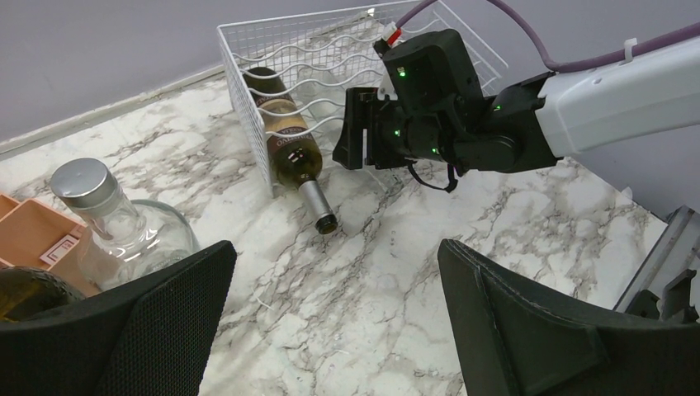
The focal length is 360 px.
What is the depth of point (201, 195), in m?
0.505
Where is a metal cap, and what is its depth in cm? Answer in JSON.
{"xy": [83, 183], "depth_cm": 22.9}
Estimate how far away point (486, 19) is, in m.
0.675
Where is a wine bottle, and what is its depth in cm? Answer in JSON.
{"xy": [35, 292], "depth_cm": 21.8}
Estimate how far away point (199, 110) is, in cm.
59.7
